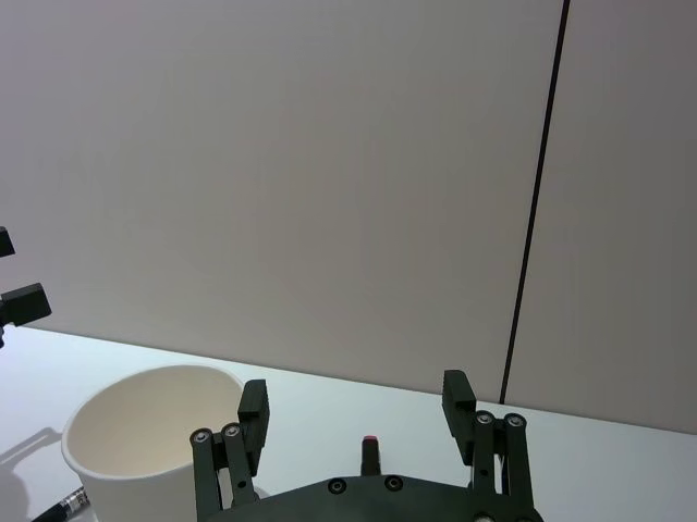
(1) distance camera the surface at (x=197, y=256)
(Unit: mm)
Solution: 431 mm.
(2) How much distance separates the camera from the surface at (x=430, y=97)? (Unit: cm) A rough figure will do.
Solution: I'd say 32 cm.
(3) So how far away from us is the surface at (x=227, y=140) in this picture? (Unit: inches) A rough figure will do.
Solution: Looks like 15 in.
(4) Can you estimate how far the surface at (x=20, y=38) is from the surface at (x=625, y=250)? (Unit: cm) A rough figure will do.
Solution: 56 cm or so.
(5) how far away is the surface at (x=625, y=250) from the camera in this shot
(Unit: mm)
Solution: About 321 mm.
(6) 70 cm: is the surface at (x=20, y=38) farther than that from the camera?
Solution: no
